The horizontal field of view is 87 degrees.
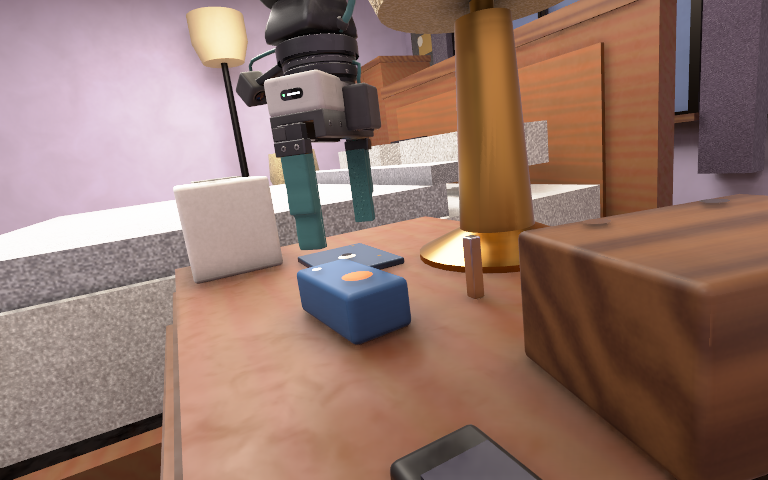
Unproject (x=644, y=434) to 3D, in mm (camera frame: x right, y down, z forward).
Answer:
(117, 87, 184)

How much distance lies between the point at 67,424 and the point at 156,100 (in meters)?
3.599

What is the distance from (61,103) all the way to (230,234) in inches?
153.99

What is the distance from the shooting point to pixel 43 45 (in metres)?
3.314

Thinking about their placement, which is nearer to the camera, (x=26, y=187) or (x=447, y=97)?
(x=447, y=97)

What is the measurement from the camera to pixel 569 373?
0.233 metres

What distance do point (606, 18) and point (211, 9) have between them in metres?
3.140

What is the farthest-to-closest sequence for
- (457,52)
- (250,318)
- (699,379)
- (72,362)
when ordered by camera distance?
1. (72,362)
2. (457,52)
3. (250,318)
4. (699,379)

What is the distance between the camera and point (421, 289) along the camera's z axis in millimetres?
449

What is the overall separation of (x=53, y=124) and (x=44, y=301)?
347.6 centimetres

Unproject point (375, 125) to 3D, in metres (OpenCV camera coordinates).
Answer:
(-0.007, -0.097, 0.346)

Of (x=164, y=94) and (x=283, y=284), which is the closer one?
(x=283, y=284)

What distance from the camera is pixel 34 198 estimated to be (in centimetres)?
341.1

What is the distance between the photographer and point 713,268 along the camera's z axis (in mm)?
160

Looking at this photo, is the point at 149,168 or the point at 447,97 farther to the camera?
the point at 149,168

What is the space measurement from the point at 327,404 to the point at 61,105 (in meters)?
4.305

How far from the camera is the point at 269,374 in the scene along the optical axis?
0.305m

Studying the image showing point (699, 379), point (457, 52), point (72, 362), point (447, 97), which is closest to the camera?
point (699, 379)

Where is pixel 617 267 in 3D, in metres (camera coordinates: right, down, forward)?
(0.105, 0.012, 0.184)

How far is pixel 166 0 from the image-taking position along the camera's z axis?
3657mm

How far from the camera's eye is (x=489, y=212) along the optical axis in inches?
20.40

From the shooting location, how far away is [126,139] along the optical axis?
3652 millimetres

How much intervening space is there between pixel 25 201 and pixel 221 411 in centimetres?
425.9
